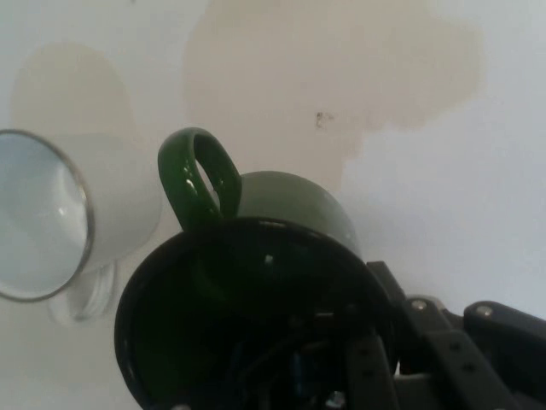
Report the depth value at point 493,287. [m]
0.286 meters
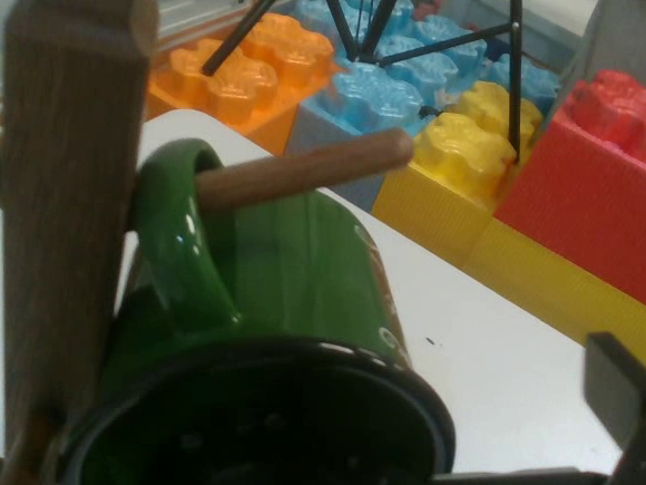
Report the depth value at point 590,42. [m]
0.851 meters
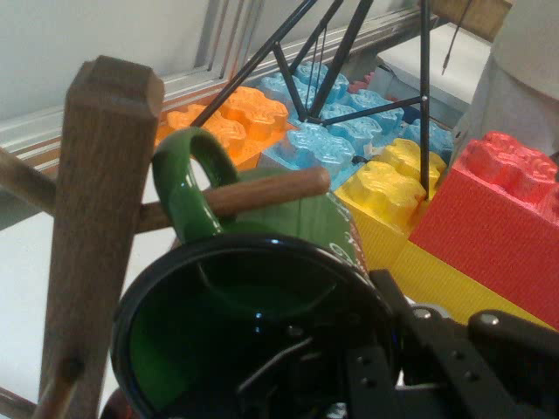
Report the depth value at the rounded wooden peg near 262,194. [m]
0.162 meters
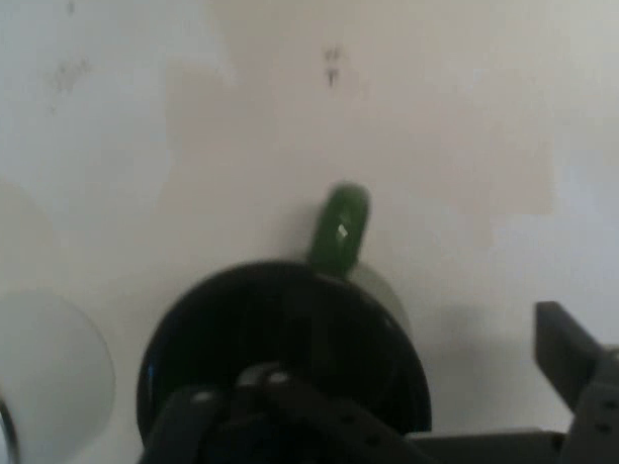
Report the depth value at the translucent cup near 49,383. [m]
0.241 meters
